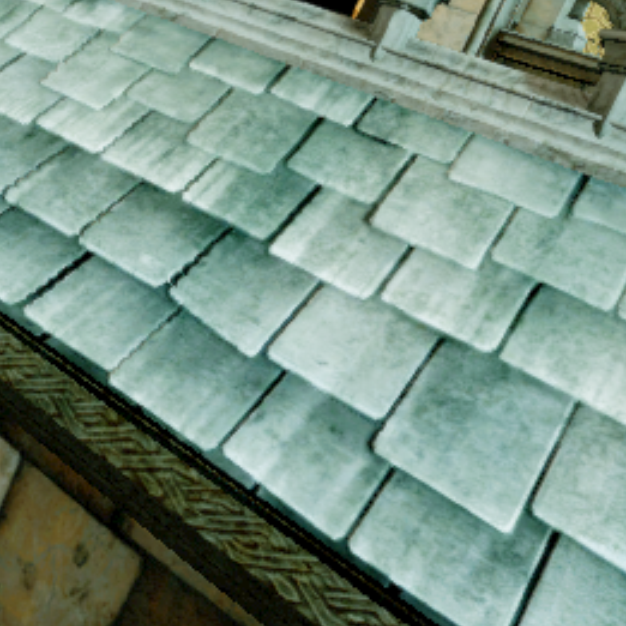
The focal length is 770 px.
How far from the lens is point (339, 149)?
3095 millimetres

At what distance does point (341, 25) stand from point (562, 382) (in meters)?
1.96

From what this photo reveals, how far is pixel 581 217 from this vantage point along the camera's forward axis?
113 inches

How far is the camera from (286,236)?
287cm

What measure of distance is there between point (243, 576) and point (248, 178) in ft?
4.72

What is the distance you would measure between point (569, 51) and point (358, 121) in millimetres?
2807

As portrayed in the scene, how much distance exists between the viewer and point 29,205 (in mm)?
2901

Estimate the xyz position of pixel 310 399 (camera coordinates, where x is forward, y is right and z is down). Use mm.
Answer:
(2466, -23, 246)

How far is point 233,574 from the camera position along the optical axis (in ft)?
8.27

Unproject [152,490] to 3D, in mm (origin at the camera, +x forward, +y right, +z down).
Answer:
(2433, -506, 527)

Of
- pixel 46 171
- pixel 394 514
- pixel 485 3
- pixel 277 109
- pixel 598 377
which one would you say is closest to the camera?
pixel 394 514

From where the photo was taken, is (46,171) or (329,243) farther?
(46,171)

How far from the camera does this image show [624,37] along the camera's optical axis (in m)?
3.07

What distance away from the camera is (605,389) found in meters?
2.52

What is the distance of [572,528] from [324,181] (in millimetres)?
1434

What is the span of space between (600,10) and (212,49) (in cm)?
1641

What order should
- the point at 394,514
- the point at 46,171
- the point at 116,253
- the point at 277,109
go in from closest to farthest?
1. the point at 394,514
2. the point at 116,253
3. the point at 46,171
4. the point at 277,109

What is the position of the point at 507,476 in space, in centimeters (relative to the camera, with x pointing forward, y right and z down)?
(235, 52, 42)

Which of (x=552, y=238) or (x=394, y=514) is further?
(x=552, y=238)

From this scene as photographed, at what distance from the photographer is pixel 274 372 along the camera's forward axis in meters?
2.51

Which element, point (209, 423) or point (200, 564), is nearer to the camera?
point (209, 423)

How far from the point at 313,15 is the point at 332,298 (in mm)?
1652

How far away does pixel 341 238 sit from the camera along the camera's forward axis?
2.86 metres
